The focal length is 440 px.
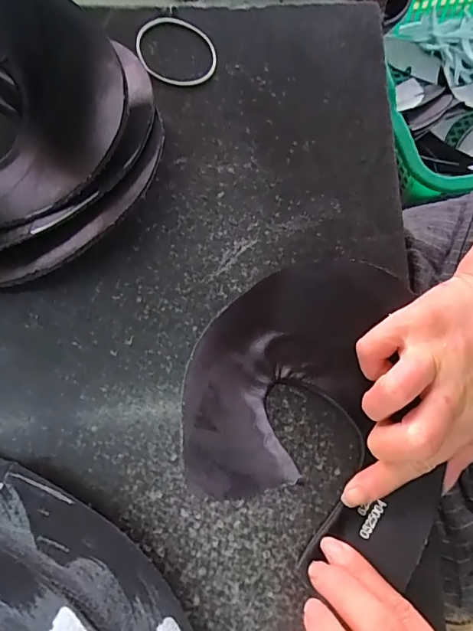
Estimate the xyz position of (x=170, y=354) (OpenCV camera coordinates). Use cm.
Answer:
(-3.9, 2.3, 26.1)

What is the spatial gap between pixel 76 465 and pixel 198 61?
270mm

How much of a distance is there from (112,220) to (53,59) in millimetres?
106

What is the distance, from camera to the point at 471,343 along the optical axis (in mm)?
227

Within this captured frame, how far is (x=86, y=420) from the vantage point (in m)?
0.252

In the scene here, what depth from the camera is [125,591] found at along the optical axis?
0.704ft

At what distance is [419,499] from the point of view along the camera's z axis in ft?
0.783

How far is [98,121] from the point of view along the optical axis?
248 mm

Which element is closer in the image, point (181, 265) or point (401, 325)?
point (401, 325)

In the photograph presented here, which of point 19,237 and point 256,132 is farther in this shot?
point 256,132

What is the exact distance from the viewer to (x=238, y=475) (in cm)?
16.8

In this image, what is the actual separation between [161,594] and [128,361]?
0.397 ft

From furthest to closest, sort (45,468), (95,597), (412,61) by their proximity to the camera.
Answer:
(412,61)
(45,468)
(95,597)

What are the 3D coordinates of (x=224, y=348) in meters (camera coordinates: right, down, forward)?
(-0.006, 0.017, 0.225)

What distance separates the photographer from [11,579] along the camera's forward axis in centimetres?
20.6

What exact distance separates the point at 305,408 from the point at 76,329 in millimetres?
143

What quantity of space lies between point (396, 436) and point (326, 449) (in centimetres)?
4.8

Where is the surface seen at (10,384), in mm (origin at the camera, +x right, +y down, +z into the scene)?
(-130, 40, 255)

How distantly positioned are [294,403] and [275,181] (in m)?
0.140

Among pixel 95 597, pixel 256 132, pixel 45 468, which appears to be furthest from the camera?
pixel 256 132

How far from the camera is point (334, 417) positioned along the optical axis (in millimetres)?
255

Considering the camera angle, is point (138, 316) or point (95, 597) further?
point (138, 316)

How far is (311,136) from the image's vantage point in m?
0.290
